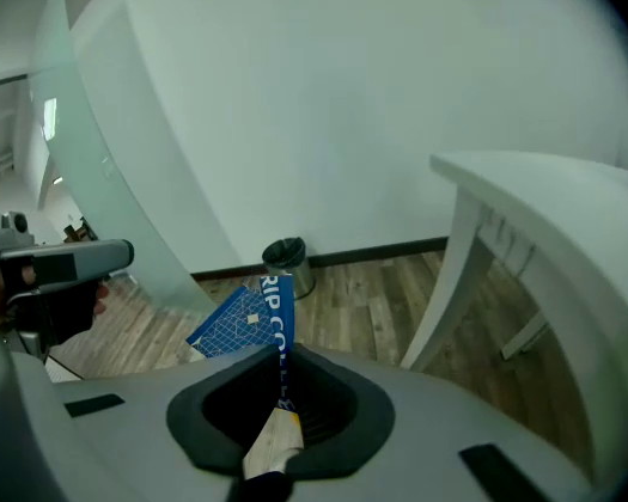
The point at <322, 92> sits 63.6 cm from the camera.
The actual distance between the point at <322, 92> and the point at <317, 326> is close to 108.1 cm.
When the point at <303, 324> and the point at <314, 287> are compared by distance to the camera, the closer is the point at <303, 324>.
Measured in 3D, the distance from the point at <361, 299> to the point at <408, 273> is 32.8 cm.
